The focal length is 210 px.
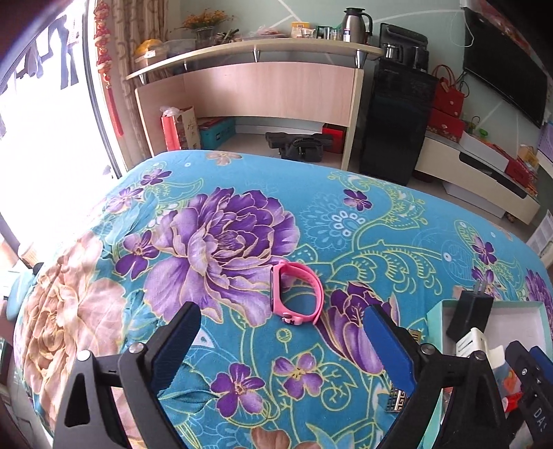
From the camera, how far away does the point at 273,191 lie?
12.15 inches

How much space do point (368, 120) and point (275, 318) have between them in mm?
1147

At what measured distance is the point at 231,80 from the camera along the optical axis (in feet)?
3.544

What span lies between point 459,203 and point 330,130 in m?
1.017

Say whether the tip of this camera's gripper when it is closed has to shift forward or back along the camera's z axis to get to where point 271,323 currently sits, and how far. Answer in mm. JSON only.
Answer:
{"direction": "forward", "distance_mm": 54}

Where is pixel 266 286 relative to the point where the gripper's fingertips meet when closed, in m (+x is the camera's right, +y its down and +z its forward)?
(-0.014, 0.008, 0.080)

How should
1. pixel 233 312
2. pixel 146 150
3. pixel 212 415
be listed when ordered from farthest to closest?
pixel 146 150 → pixel 233 312 → pixel 212 415

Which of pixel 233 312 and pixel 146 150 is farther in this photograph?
pixel 146 150

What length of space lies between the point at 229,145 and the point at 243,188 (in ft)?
4.230

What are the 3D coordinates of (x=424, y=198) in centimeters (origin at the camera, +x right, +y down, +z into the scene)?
(25.1, -8.0, 30.4)

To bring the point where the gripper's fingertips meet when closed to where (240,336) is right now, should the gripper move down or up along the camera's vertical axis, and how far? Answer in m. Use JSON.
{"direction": "down", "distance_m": 0.048}

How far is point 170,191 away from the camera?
0.316 meters

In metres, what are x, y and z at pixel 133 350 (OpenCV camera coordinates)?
(-0.058, 0.042, 0.062)

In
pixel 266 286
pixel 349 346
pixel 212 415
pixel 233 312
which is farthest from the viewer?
pixel 266 286

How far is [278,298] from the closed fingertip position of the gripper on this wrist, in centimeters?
5.4

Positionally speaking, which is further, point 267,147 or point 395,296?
point 267,147

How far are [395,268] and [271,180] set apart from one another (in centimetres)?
22.5

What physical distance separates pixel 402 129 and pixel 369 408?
3.981 ft

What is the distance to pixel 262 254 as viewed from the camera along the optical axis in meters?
0.238

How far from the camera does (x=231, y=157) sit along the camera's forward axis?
1.261 feet

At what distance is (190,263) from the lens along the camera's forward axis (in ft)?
0.736

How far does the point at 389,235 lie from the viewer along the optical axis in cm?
25.0

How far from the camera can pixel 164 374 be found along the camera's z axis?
62 mm

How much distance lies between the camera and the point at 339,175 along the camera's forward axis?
33.3 centimetres

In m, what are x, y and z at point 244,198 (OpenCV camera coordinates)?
(-0.052, -0.066, 0.300)

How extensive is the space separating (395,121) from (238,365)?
1219 millimetres

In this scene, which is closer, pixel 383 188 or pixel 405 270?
pixel 405 270
